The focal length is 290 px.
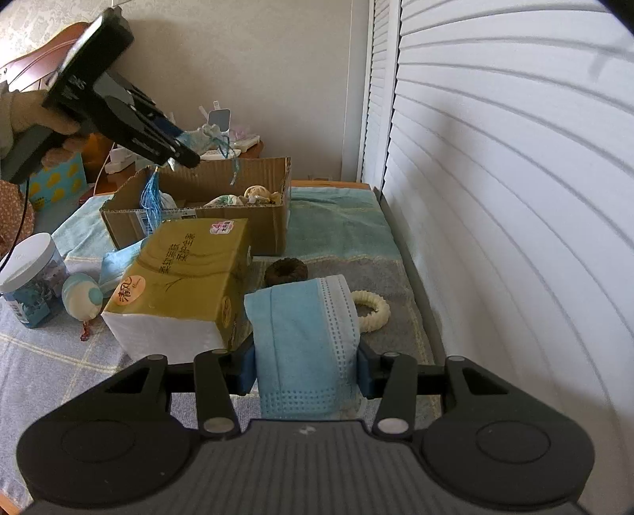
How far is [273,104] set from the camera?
2.836 feet

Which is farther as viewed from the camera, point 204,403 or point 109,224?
point 109,224

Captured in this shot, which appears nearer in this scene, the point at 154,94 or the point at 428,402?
the point at 428,402

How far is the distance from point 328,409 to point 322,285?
5.8 cm

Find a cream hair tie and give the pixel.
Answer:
(373, 311)

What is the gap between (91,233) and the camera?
376mm

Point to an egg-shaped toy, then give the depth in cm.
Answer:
(81, 295), 22.6 cm

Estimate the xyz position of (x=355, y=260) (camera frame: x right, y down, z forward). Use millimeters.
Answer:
(51, -13, 313)

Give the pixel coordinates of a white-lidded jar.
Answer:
(32, 273)

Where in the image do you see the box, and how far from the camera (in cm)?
(222,218), 28.9 cm

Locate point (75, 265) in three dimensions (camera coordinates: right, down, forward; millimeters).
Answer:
(-319, -11, 316)

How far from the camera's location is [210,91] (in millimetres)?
822

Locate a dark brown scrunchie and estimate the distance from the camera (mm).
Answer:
(285, 272), 295 mm

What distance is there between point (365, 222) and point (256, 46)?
78.3 cm

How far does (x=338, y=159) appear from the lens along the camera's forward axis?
98.6cm

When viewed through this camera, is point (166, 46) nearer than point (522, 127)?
No

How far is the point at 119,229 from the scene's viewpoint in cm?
30.1

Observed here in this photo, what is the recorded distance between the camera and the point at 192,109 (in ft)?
2.805

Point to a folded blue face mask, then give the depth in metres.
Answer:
(305, 337), 0.123 metres

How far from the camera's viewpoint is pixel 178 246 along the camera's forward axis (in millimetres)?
238

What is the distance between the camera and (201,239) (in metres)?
0.246

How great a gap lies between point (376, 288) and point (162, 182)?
13.64 inches

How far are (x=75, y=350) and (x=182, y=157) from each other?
22.2 cm
